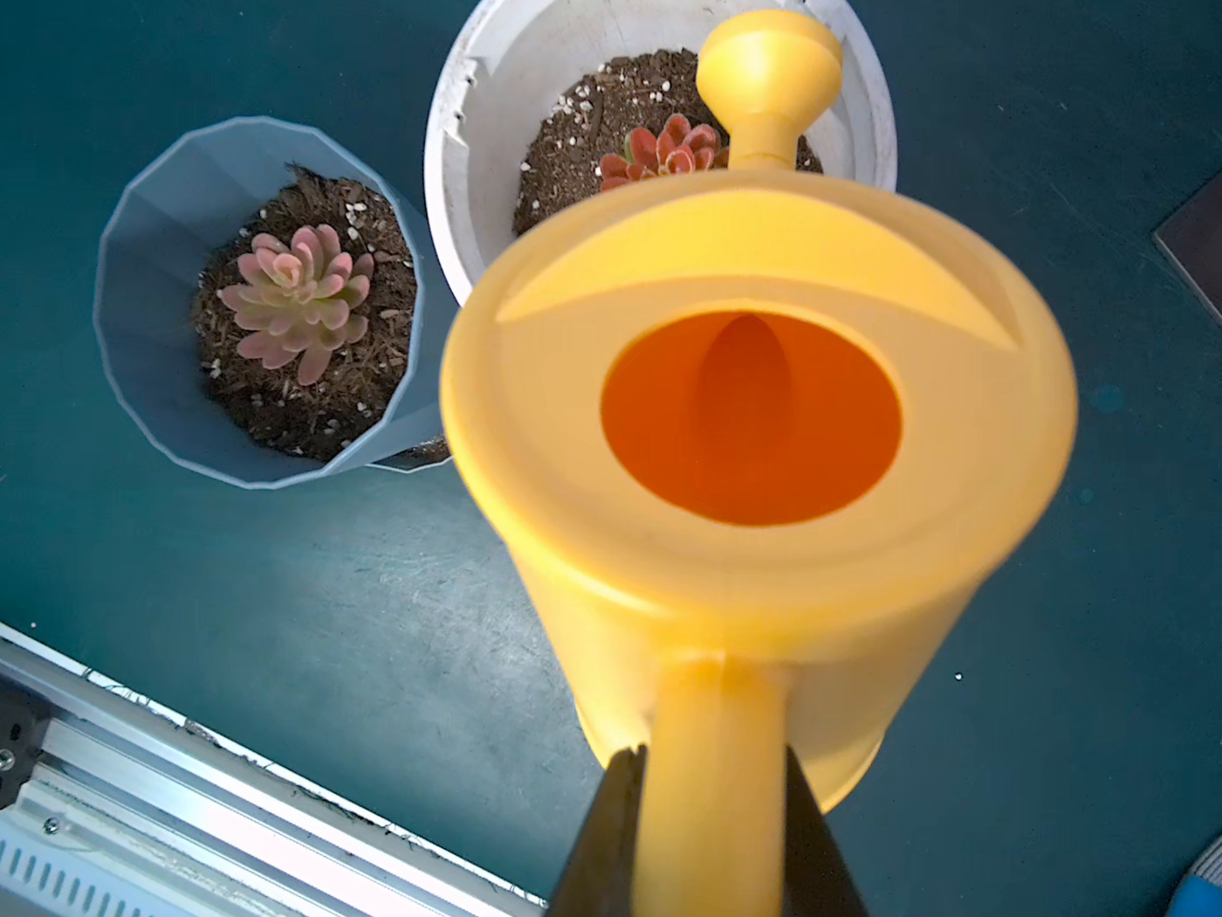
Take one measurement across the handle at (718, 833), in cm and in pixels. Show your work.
Physical size ≈ 1.4 cm
Edges: (637, 831), (783, 835)
Size in the image = √((783 - 637)² + (835 - 831)²) = 146 px
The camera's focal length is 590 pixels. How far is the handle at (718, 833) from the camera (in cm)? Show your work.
Depth = focal length × physical size / size in the image = 590 × 1.4 / 146 = 5.7 cm
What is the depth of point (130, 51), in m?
0.366
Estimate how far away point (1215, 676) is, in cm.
35.2
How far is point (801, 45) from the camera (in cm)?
16.3
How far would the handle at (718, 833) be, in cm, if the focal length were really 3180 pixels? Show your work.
Depth = focal length × physical size / size in the image = 3180 × 1.4 / 146 = 30.5 cm
